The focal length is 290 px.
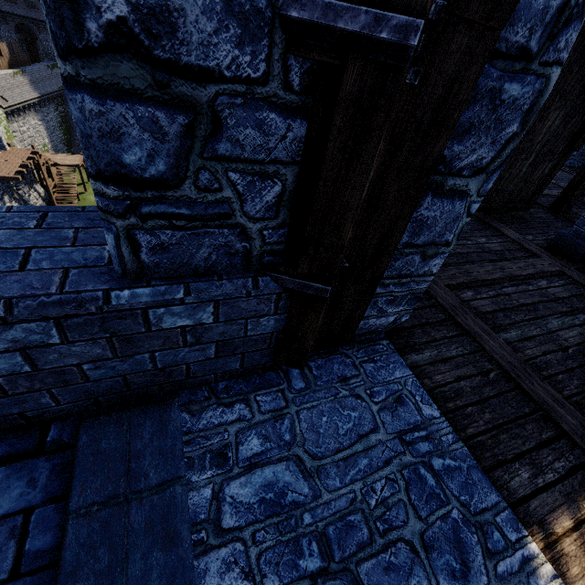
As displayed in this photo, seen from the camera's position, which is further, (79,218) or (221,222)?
(79,218)

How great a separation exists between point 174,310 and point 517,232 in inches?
268

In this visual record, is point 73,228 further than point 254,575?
Yes

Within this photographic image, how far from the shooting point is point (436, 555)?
1702 mm

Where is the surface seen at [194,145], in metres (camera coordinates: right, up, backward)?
(-0.40, 0.60, -1.20)

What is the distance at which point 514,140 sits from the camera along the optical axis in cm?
179

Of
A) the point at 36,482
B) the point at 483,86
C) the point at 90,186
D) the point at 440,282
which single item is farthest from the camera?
the point at 90,186

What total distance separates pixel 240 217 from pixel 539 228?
7341mm

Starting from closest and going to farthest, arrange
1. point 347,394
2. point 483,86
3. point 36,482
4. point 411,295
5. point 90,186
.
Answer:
point 483,86
point 36,482
point 347,394
point 411,295
point 90,186

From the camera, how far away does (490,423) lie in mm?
2467

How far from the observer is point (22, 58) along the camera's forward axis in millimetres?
31297

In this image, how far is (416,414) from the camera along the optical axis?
2.36 metres

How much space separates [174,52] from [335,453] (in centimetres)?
230

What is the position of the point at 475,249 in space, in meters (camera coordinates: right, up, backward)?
(3.10, 0.73, -4.94)

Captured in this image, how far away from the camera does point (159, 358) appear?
1.85 m

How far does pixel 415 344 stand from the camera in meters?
3.02

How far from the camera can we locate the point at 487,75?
1.44 m

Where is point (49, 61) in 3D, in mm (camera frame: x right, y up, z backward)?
(-29558, 28110, -35625)

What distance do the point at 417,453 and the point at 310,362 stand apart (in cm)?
103

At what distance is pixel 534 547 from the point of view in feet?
5.96

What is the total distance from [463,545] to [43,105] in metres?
50.8

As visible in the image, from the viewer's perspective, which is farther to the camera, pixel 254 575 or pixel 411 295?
pixel 411 295

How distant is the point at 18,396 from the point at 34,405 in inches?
5.0
